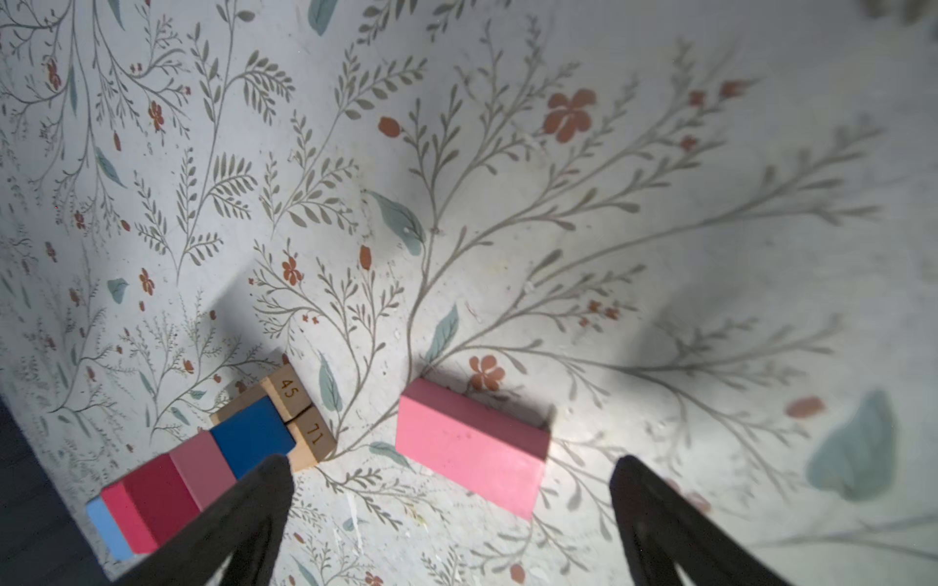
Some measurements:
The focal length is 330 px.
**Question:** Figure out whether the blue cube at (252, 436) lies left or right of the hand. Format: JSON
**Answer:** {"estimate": "left"}

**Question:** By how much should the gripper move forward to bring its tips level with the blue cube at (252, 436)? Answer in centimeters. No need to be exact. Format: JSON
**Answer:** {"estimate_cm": 5}

